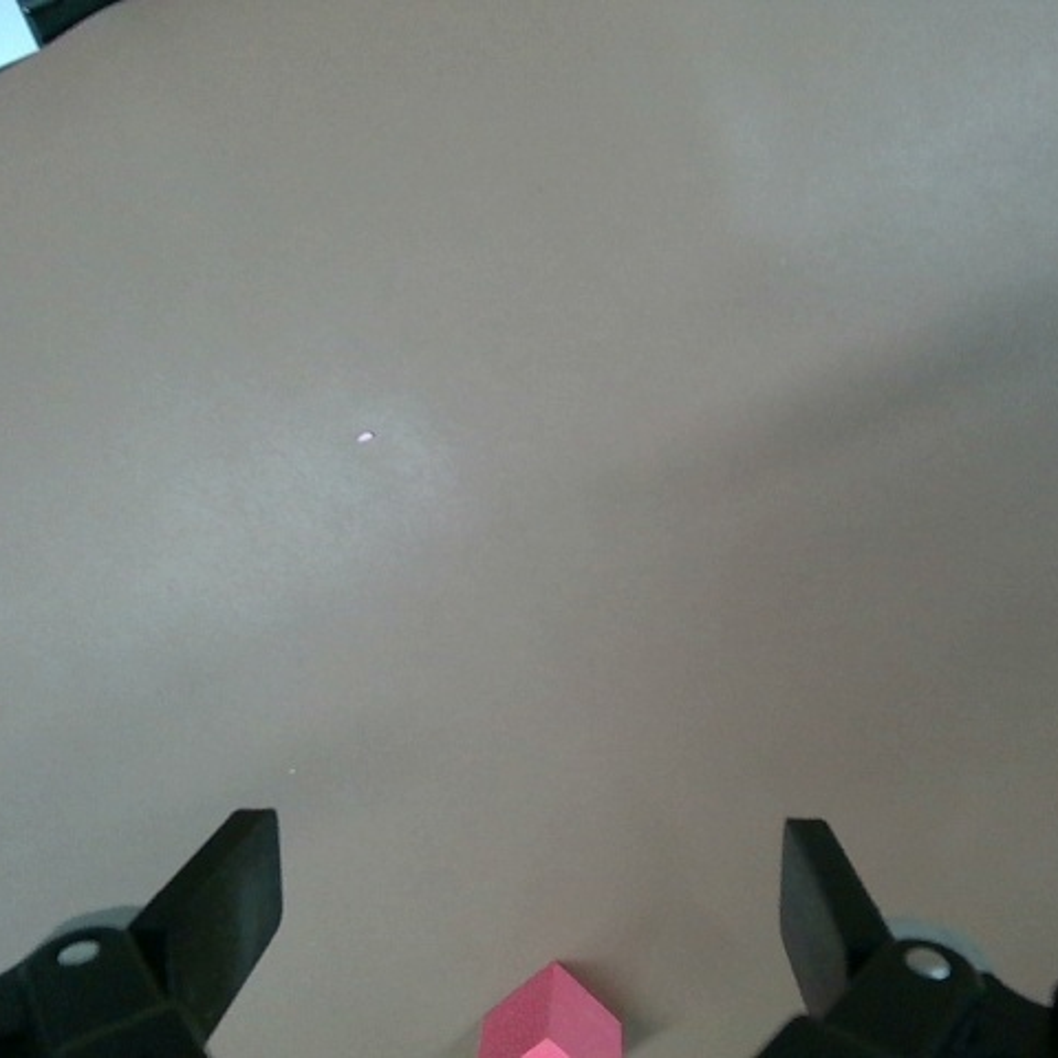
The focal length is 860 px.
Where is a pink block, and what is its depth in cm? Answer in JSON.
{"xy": [547, 1019], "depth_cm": 46.8}
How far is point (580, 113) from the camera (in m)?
0.425
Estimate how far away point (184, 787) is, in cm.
49.4
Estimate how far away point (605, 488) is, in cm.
45.8
